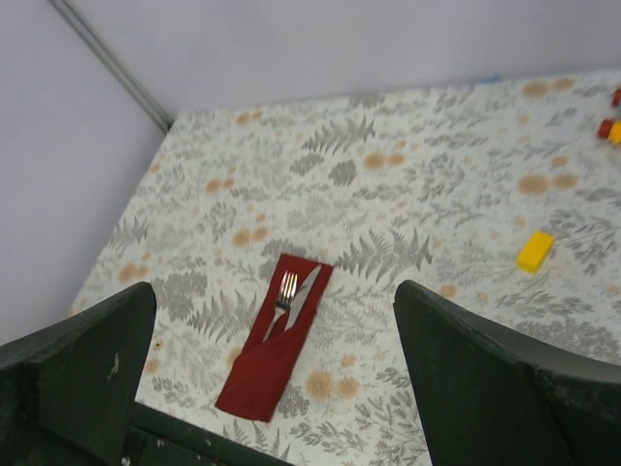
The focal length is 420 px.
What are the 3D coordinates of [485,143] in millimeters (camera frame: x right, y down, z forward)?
(288, -149, 720)

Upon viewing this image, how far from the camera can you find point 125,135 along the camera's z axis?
3.434 feet

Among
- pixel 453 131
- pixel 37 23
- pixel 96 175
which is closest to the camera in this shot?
pixel 453 131

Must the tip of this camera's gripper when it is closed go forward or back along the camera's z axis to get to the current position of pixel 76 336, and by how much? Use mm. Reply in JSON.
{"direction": "back", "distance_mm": 60}

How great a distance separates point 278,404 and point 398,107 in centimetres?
58.9

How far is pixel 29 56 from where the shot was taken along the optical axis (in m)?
0.821

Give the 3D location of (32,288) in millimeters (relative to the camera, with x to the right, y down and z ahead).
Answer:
(-599, 120, 850)

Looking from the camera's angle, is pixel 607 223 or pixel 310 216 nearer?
pixel 607 223

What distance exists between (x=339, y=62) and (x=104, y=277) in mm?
674

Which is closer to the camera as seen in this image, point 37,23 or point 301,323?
point 301,323

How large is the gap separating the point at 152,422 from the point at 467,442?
0.690m

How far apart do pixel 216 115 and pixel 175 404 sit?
0.703 metres

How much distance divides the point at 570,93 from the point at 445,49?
0.212 meters

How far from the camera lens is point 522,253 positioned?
1.896 ft

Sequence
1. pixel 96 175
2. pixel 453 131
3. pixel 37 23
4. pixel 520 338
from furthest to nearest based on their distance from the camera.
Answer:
pixel 96 175 > pixel 37 23 > pixel 453 131 > pixel 520 338

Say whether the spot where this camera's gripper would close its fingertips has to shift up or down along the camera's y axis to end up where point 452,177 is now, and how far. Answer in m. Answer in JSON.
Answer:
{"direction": "up", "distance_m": 0.111}

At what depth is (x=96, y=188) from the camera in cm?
98.0

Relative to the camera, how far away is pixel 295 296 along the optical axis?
670 millimetres

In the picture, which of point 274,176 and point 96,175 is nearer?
point 274,176

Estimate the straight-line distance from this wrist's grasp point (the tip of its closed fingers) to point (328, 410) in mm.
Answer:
487

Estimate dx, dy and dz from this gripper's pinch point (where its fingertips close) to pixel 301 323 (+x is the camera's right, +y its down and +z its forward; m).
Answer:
(-0.003, 0.119, 0.494)

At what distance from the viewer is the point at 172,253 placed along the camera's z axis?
2.794 ft

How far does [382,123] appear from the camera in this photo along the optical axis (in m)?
0.831

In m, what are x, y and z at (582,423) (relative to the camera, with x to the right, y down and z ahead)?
(0.038, 0.026, 0.061)

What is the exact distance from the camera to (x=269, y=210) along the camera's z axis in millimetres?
817

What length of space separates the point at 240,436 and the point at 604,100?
753 millimetres

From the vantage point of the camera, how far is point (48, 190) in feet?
2.858
